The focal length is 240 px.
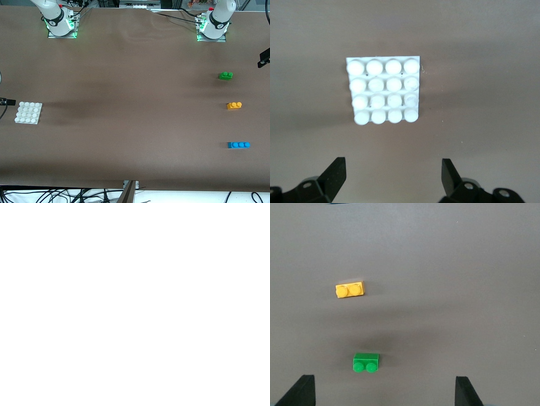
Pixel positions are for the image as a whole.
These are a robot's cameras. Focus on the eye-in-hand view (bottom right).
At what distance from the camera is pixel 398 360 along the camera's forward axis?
2.143 ft

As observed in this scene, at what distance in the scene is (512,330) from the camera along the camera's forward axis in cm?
65.9

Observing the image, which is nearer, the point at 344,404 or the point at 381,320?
the point at 381,320

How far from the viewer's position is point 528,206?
23.34 inches

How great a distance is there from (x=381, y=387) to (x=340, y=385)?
0.367ft

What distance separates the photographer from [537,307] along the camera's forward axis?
650mm

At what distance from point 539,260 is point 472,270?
18.2 centimetres

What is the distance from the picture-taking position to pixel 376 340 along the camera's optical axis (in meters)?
0.637

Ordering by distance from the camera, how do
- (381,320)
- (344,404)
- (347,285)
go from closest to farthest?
(347,285) < (381,320) < (344,404)

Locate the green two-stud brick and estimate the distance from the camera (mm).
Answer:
[366, 363], 607 mm

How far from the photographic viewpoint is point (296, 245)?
22.51 inches

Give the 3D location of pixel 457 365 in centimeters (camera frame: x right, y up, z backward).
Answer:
(14.5, -16.8, -66.8)

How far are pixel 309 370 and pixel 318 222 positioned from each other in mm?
385

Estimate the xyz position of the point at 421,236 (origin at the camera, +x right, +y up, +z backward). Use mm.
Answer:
(41, 170, -589)

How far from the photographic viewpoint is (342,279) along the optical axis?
59.8 centimetres

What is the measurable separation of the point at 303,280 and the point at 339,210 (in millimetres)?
194

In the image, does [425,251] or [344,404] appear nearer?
[425,251]

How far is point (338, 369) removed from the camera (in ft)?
2.119
